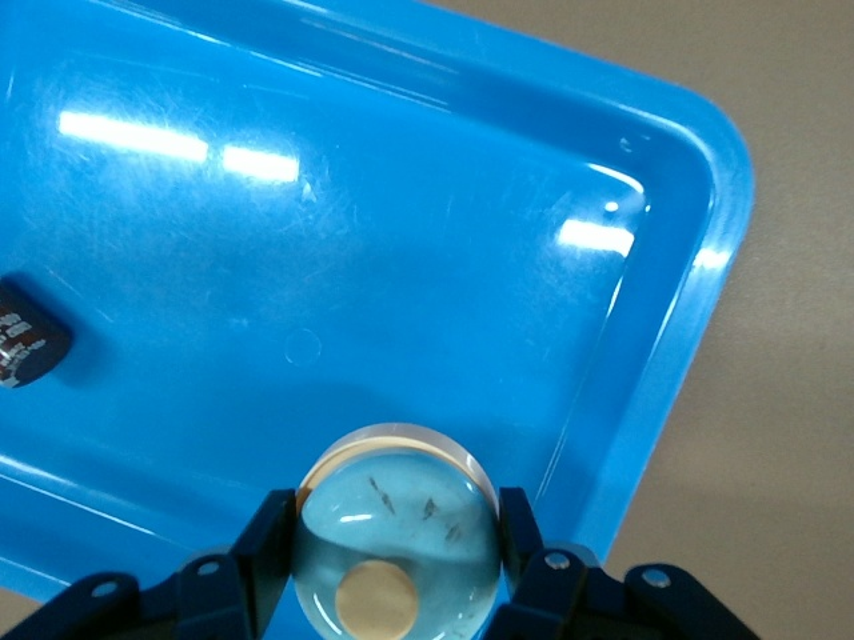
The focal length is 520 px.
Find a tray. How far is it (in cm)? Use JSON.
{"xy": [303, 223], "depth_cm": 21.0}
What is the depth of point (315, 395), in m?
0.22
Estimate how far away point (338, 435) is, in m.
0.22
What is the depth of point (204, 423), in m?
0.23
